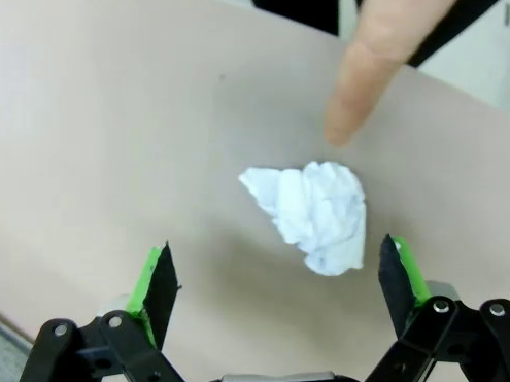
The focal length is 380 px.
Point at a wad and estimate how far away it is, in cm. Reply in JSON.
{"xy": [311, 215], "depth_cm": 17.2}
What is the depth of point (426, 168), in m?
0.193
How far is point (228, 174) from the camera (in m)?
0.211
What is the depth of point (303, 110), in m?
0.206
